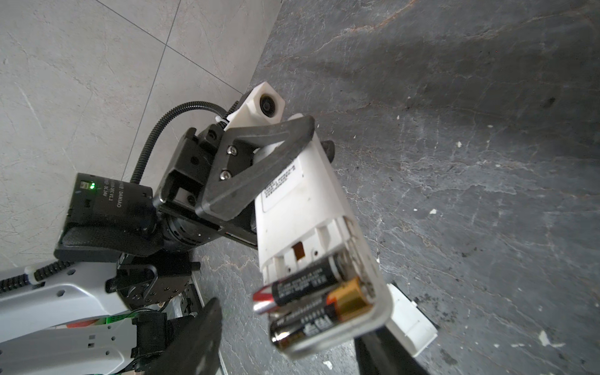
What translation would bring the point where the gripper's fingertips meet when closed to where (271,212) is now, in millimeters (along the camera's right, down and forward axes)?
(-8, -38, 21)

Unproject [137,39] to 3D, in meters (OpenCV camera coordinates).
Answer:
(-0.316, -0.293, 0.441)

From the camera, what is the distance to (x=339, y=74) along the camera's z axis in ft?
1.11

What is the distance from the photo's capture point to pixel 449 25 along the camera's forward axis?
0.793 feet

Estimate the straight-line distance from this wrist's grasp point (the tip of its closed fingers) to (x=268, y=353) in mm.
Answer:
310

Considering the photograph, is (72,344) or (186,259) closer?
(186,259)

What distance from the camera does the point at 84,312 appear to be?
0.19 m

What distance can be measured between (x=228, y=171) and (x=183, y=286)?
16.4cm

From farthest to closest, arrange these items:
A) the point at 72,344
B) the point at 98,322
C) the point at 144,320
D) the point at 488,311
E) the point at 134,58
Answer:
the point at 134,58 > the point at 144,320 > the point at 98,322 > the point at 72,344 > the point at 488,311

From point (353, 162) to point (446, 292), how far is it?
0.17m

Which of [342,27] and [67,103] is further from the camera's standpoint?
[67,103]

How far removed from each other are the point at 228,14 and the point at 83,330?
2.168ft

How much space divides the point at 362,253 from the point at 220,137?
13.1cm

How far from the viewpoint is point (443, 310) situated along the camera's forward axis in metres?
0.20

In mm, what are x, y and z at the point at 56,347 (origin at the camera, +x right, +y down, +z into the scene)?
(-325, 210, 294)

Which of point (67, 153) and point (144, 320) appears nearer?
point (144, 320)

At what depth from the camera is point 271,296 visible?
3.47 inches

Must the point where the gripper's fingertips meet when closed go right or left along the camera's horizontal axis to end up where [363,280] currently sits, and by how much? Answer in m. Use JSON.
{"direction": "right", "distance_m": 0.027}

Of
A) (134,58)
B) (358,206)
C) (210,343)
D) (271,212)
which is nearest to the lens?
(210,343)

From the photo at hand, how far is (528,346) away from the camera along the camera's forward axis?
0.16 meters

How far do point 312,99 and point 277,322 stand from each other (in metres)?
0.35

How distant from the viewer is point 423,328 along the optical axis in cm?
20.8

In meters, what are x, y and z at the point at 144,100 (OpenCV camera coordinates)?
(-0.336, -0.195, 0.494)

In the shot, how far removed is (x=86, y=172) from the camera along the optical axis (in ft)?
1.61

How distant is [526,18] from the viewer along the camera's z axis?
0.652ft

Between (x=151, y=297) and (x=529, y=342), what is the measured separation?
33.1 cm

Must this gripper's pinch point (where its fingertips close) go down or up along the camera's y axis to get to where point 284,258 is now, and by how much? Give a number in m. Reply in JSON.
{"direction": "up", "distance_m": 0.019}
